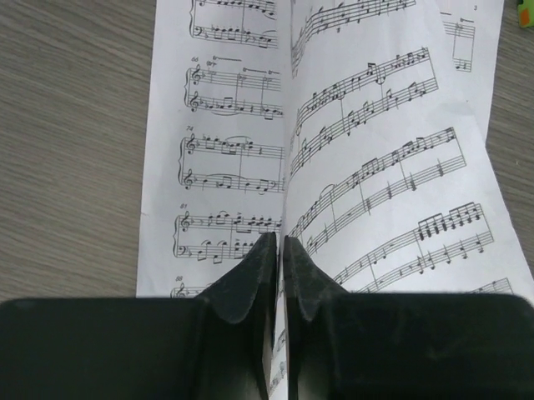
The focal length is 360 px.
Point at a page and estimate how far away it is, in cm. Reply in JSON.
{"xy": [214, 160], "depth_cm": 21.0}
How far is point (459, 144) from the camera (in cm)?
22.3
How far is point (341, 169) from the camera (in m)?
0.213
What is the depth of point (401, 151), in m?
0.220
